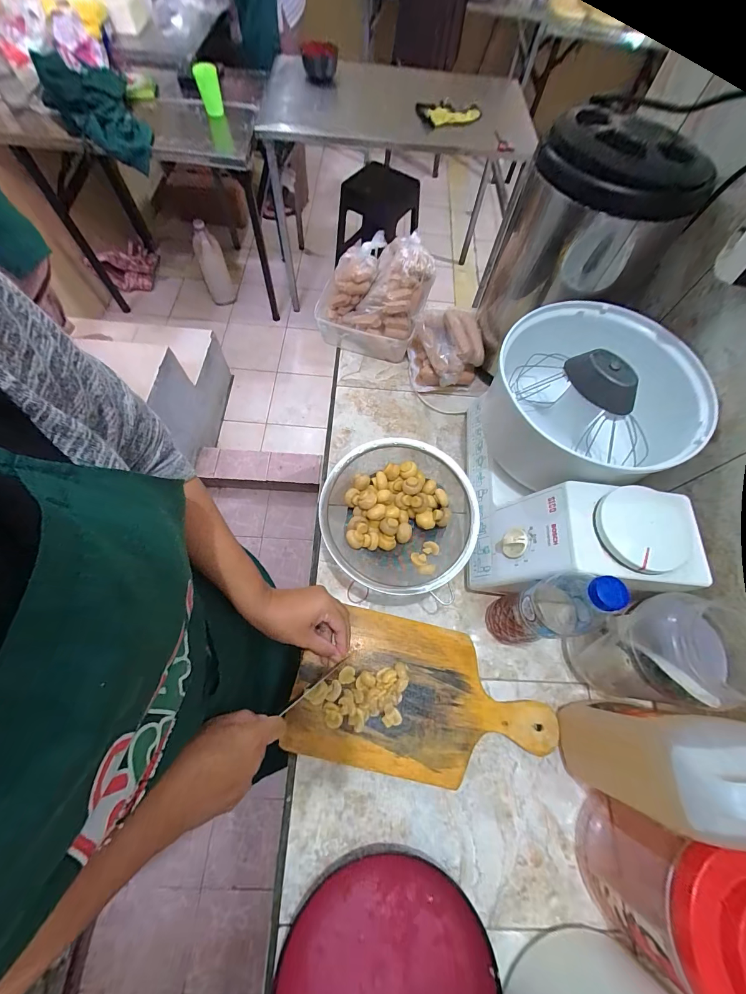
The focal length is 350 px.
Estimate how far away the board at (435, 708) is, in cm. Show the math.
Edges: (311, 696), (553, 751)
Physical size ≈ 32.8 cm
Size in pixels = √((553 − 311)² + (751 − 696)²) = 248 px
Distance from the camera = focal length × physical size / size in pixels = 350 × 32.8 / 248 = 46.3 cm
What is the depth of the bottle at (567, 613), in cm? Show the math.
Edges: (485, 621), (631, 593)
Physical size ≈ 17.8 cm
Size in pixels = √((631 − 485)² + (621 − 593)²) = 149 px
Distance from the camera = focal length × physical size / size in pixels = 350 × 17.8 / 149 = 41.8 cm
